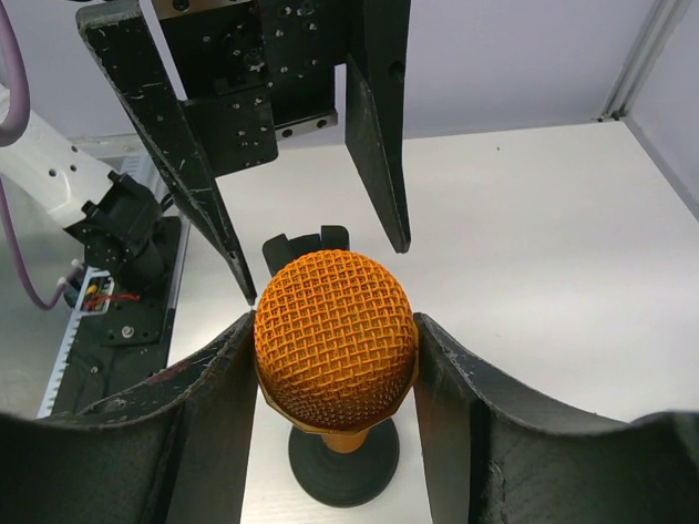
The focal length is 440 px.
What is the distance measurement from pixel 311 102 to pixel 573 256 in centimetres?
46.5

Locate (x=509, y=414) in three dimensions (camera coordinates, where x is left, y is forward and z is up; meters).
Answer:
(-0.025, 0.067, -0.024)

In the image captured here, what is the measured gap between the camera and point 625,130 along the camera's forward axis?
2.317ft

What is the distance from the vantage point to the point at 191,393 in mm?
80

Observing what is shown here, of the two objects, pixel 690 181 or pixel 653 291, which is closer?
pixel 653 291

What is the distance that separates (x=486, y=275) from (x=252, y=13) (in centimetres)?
44.7

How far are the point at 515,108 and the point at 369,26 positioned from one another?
0.691 metres

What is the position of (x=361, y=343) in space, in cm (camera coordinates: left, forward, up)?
(-0.3, 10.1, -1.9)

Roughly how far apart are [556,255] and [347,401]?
535mm

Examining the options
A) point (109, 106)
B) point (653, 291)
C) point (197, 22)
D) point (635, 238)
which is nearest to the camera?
point (197, 22)

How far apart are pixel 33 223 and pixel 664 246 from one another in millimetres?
881

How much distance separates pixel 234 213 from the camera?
62.8 cm

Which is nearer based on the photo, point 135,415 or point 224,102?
point 135,415

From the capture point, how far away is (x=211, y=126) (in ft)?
0.661

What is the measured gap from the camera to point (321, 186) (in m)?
0.653

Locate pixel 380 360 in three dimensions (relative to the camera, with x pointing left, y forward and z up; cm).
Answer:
(-0.7, 10.0, -2.3)

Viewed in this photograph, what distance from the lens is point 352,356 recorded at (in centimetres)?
10.0

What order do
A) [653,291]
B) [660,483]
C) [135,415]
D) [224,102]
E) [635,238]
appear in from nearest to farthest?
[660,483], [135,415], [224,102], [653,291], [635,238]

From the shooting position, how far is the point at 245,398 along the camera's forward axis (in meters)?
0.079

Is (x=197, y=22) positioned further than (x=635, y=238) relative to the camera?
No

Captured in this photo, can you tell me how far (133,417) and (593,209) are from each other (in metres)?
0.665

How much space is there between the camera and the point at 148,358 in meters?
0.494

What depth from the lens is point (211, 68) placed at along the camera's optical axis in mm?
187
